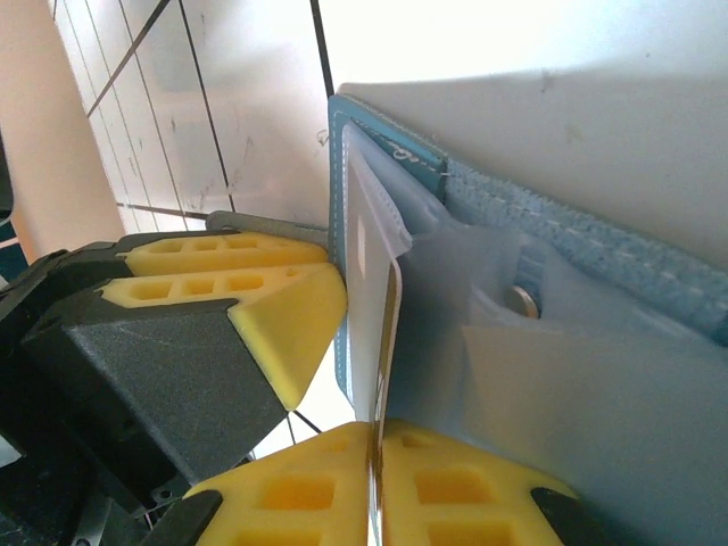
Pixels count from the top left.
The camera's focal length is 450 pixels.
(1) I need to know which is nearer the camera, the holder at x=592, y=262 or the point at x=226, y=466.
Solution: the holder at x=592, y=262
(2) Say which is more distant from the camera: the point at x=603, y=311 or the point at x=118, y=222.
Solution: the point at x=118, y=222
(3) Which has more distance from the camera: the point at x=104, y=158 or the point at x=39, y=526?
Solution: the point at x=104, y=158
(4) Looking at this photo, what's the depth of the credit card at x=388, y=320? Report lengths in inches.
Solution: 3.5 inches
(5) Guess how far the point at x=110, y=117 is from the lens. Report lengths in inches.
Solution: 15.5 inches
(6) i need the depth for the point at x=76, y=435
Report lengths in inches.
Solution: 4.4 inches
